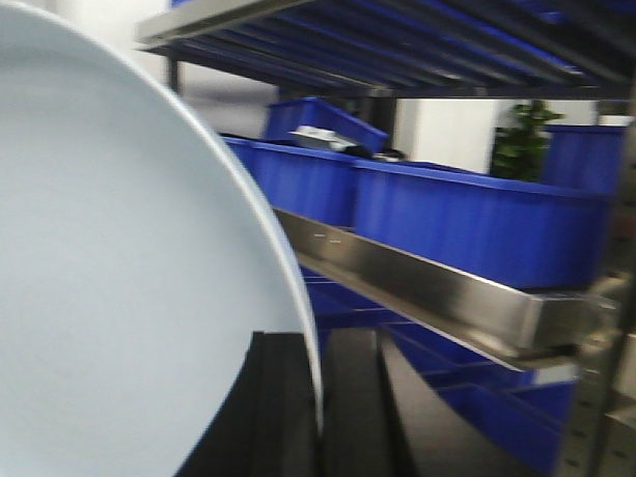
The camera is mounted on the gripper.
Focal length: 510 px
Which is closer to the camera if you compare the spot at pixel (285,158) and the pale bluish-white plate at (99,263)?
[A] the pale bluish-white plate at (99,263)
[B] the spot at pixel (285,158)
A

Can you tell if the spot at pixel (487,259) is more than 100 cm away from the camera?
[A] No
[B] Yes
A

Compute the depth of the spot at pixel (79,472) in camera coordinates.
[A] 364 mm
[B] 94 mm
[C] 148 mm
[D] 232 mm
C

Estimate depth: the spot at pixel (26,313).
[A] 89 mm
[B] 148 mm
B

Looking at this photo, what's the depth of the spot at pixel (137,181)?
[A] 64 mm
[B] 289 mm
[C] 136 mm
C

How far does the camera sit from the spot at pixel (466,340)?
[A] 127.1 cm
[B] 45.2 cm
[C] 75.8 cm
C

